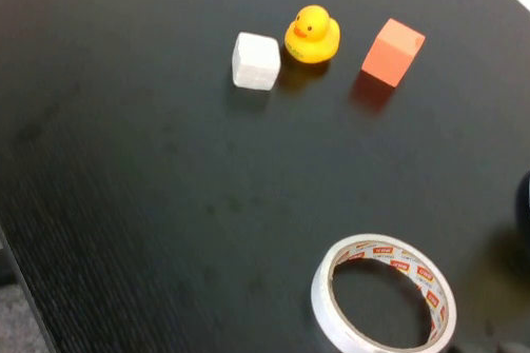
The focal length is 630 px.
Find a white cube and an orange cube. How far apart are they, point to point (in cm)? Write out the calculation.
White cube: pixel (256, 59), depth ≈ 47.4 cm
Orange cube: pixel (393, 51), depth ≈ 51.1 cm
Gap in the image plane ≈ 11.2 cm
Depth gap = 51.1 - 47.4 = 3.7 cm
Total distance = √(gap in the image plane² + depth gap²) = √(11.2² + 3.7²) = 11.8 cm
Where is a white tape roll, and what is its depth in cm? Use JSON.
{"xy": [383, 302], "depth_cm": 40.5}
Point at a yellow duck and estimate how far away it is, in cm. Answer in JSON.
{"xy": [311, 34], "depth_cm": 50.1}
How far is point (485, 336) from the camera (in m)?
0.41
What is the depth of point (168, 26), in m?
0.51
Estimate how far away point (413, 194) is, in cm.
46.8
